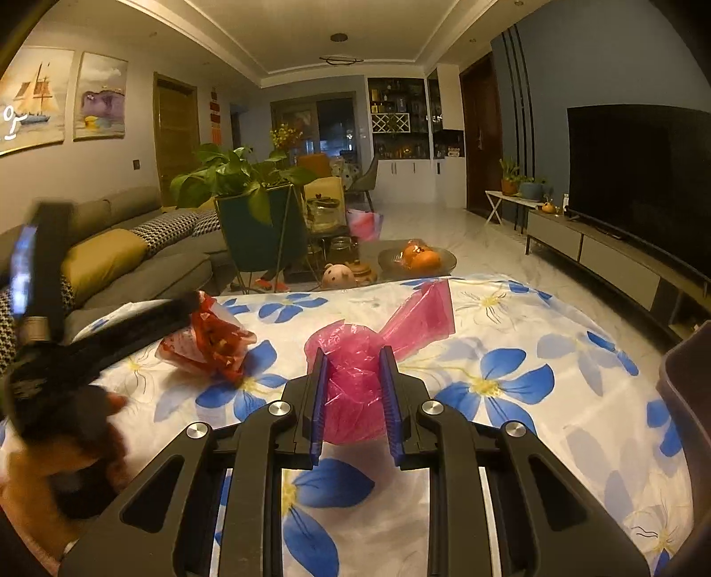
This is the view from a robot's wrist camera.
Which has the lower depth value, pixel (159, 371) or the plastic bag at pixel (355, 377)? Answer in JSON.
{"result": "plastic bag at pixel (355, 377)"}
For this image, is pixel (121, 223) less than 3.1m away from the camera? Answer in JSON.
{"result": true}
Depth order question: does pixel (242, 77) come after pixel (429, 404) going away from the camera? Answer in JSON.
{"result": true}
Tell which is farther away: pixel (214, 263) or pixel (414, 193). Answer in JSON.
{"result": "pixel (414, 193)"}
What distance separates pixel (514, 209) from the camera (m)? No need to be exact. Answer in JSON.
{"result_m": 2.5}
